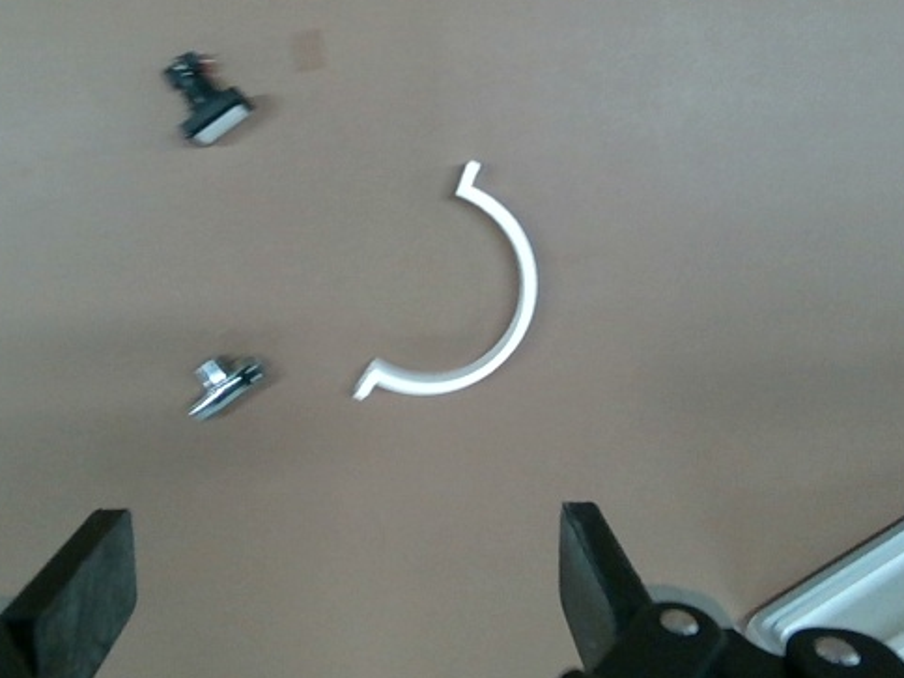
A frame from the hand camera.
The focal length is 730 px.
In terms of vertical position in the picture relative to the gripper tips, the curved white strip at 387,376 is further up.
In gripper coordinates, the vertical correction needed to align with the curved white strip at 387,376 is 7 centimeters down.
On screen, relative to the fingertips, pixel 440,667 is lower.
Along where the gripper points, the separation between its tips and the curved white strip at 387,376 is 38 centimeters.
